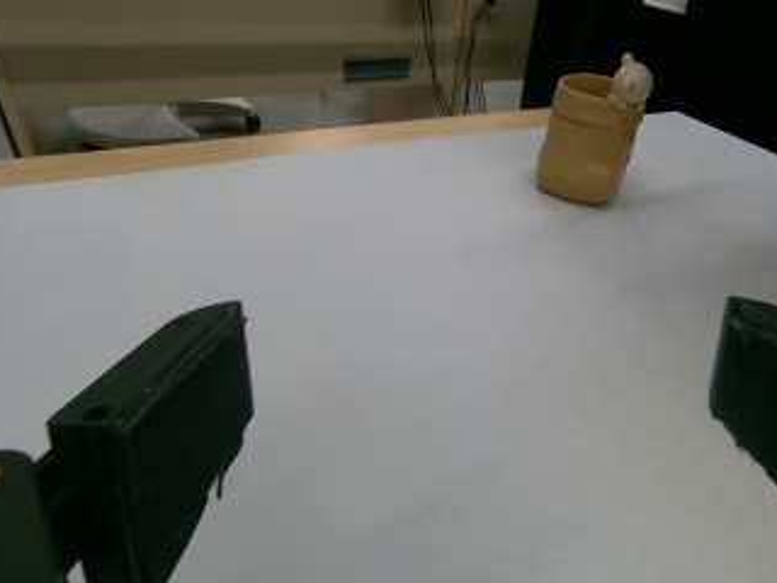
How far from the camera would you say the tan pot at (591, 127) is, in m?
0.372 m
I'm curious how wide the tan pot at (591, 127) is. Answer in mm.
60 mm
